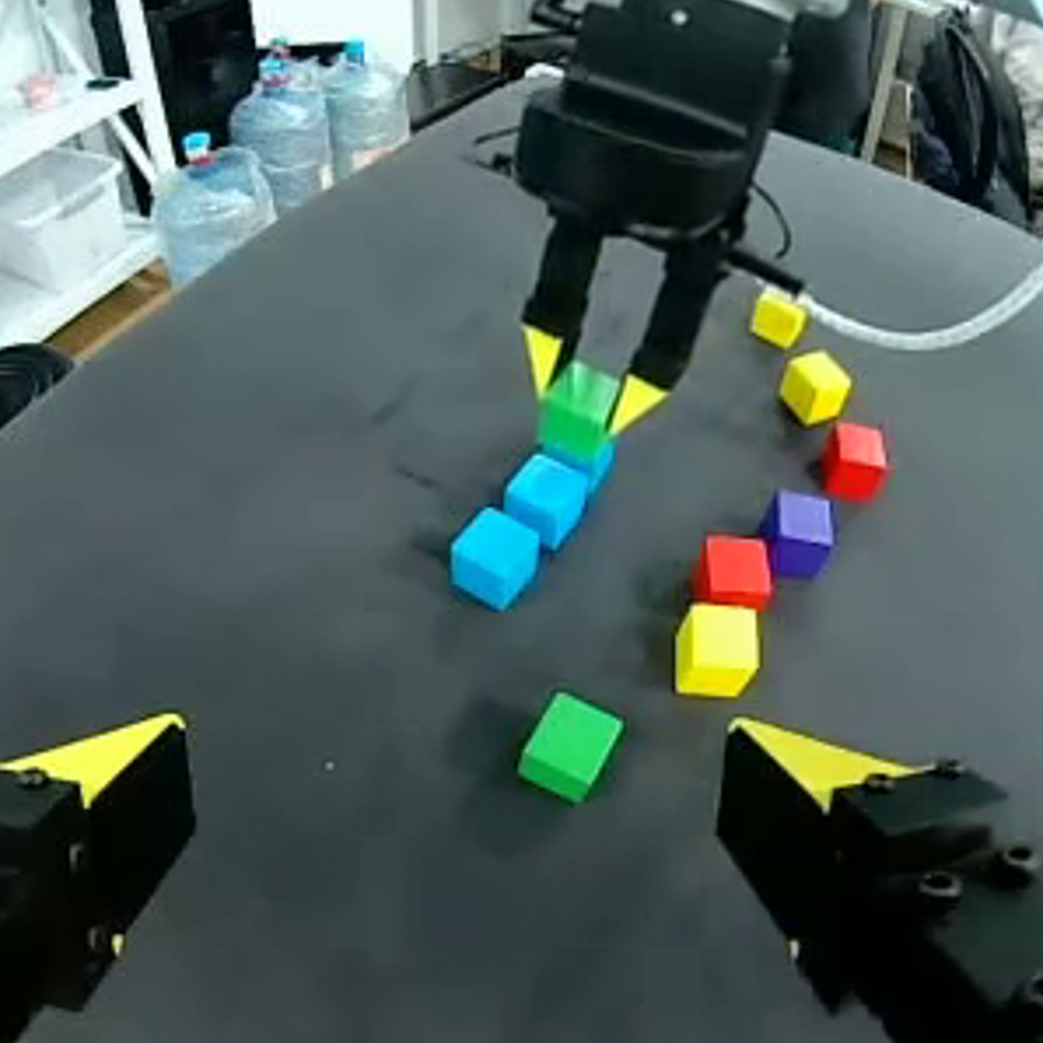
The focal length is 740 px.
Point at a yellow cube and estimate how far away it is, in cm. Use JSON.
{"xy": [719, 638], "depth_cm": 29.7}
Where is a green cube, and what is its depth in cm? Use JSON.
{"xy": [572, 743], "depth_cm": 27.0}
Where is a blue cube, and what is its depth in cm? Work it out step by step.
Location: (495, 558)
Endpoints: (473, 593), (516, 521)
Size in the image = √((516 − 473)² + (593 − 521)²) = 84 px
Actual size ≈ 3.9 cm
Depth = focal length × actual size / size in the image = 740 × 3.9 / 84 = 34.4 cm
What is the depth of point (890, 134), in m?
2.250
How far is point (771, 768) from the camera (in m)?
0.087
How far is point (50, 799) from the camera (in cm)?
6.6
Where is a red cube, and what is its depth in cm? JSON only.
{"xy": [736, 565], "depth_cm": 32.2}
